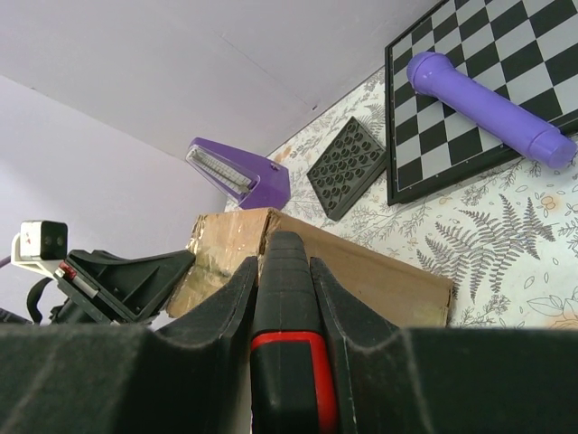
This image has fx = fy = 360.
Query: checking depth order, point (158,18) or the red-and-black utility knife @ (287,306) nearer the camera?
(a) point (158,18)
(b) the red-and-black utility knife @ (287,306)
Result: b
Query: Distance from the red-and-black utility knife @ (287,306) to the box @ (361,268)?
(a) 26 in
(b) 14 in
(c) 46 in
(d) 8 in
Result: d
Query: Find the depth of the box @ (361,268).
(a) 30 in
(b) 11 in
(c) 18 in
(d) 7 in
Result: b
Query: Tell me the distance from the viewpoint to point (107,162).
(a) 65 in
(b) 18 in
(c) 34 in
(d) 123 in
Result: c
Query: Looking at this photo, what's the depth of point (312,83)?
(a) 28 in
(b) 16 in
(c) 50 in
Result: a
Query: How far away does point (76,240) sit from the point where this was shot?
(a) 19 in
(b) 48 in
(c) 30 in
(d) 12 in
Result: c
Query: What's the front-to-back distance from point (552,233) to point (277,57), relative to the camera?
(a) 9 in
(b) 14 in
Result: b
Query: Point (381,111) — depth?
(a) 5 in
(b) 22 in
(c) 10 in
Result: b
